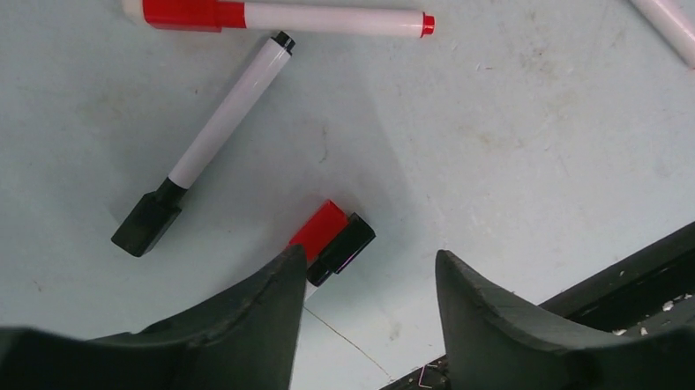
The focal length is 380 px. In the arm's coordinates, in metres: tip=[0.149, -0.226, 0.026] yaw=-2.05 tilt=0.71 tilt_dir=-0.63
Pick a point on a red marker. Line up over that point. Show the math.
Red marker: pixel (402, 26)
Going straight down, the gripper lands at: (365, 251)
Error right in the picture ≈ 0.016 m
Error up in the picture ≈ 0.088 m
Picture right, in the arm's axes = (cos(yaw), sin(yaw)) = (cos(-2.05), sin(-2.05)) = (-0.461, -0.887)
Picture up, in the arm's axes = (-sin(yaw), cos(yaw)) = (0.887, -0.461)
Move = error right * picture right + error up * picture up = 0.016 * (-0.461, -0.887) + 0.088 * (0.887, -0.461) = (0.071, -0.055) m
Goal = tip + move = (0.149, -0.226) + (0.071, -0.055) = (0.220, -0.281) m
Distance to move = sqrt(0.071^2 + (-0.055)^2) = 0.090 m
Lined up already (within 0.02 m)? 0.090 >= 0.02, so no
